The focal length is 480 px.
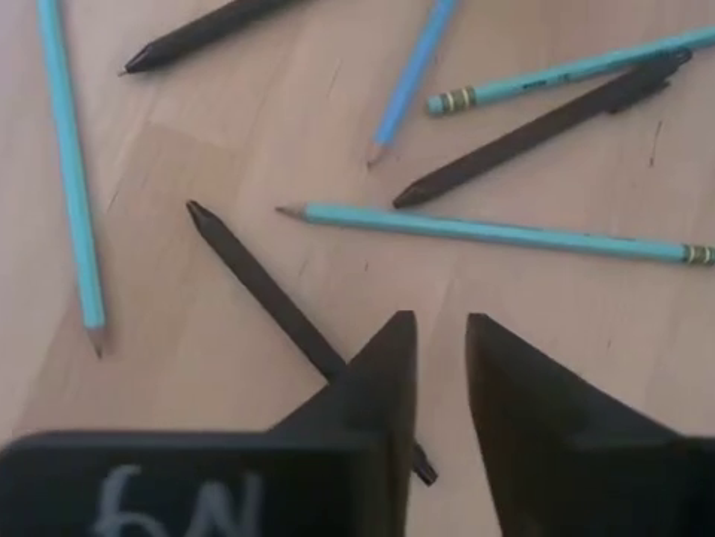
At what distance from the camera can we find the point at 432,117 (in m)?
0.201

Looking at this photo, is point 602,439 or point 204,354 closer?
point 602,439

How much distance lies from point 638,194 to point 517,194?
0.176 feet

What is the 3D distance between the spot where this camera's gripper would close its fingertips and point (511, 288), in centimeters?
9.7

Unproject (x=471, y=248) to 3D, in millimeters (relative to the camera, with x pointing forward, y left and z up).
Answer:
(196, -47, 8)

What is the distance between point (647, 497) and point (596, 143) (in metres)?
0.193

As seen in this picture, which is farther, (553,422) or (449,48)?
(449,48)

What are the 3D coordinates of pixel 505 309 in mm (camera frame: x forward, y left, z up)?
(193, -61, -17)

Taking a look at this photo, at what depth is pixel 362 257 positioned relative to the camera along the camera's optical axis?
195 millimetres

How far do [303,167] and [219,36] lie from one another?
0.065 metres

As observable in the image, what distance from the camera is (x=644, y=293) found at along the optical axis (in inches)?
7.63

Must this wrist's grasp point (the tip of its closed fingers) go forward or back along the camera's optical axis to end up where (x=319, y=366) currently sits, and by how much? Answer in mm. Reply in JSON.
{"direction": "forward", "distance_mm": 78}

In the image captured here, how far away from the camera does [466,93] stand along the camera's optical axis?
198mm

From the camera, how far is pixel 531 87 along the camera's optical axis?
20.0cm

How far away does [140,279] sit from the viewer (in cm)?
19.4

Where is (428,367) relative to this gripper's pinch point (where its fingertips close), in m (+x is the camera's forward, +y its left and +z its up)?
(0.083, -0.010, -0.022)

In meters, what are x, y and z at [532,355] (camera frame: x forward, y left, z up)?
(0.080, -0.030, -0.015)

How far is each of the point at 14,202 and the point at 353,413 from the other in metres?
0.194

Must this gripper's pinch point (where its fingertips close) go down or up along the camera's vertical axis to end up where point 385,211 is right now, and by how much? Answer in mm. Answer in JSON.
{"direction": "up", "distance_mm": 41}

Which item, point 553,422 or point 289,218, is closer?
point 553,422

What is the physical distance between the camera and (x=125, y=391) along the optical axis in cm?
19.0

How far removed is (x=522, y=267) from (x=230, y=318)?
12.0 cm

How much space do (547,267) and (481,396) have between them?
12.2cm

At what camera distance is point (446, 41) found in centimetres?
20.3

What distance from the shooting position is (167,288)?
0.635 ft
